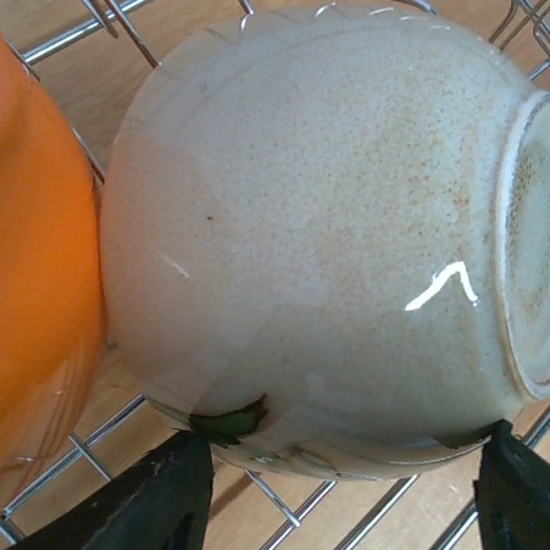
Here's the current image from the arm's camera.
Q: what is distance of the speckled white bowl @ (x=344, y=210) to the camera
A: approx. 2.8 inches
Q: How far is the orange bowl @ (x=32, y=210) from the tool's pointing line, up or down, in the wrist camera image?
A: up 2.0 inches
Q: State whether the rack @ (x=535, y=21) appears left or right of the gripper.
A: right
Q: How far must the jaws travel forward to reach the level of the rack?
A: approx. 8.6 inches
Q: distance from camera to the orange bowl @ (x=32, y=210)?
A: approx. 2.8 inches
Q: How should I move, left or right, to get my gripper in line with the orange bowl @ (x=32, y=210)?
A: left
